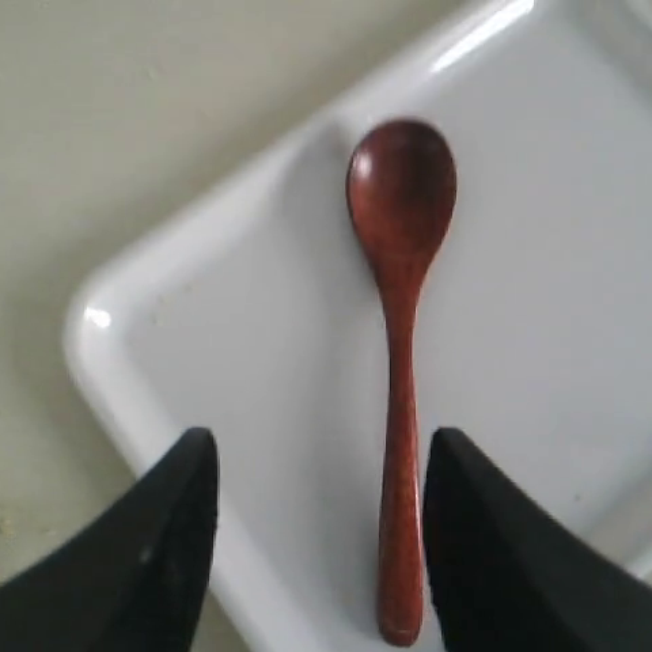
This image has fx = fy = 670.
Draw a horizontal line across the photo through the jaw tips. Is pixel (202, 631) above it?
No
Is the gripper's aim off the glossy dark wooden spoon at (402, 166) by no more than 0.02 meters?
No
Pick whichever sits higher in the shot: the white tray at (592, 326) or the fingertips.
The white tray at (592, 326)
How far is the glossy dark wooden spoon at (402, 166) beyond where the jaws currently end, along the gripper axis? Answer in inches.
5.6 inches
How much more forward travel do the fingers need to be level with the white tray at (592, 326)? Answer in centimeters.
12.6 centimeters
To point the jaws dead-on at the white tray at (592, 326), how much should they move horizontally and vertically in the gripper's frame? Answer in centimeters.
9.9 centimeters to the right, then 2.5 centimeters down
